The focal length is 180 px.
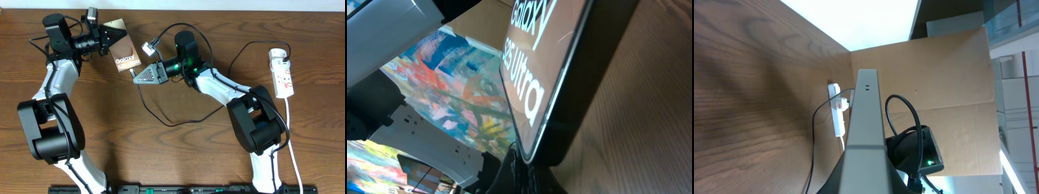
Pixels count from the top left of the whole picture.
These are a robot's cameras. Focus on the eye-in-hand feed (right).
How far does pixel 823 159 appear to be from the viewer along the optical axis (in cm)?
56.1

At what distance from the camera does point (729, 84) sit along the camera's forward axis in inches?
10.90

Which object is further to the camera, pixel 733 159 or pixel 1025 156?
pixel 1025 156

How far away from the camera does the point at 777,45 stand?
0.412 m

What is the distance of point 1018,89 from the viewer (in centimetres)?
259.8

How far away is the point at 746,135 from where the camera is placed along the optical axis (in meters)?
0.295

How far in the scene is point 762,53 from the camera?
35.9 cm

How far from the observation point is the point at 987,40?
3.068ft

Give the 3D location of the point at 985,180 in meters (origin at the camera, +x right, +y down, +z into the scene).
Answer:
(2.143, 1.507, 3.150)

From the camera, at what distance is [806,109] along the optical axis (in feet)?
1.647

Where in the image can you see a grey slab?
[866, 123]

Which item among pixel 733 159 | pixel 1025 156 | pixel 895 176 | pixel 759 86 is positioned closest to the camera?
pixel 895 176

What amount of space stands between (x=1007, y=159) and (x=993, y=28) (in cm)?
207.4

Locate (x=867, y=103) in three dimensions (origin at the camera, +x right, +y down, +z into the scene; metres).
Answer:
(0.000, 0.004, 0.107)

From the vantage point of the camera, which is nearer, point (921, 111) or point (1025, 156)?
point (921, 111)

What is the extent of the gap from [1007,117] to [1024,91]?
430mm

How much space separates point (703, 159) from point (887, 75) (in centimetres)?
92.9

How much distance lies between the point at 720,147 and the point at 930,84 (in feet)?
3.163
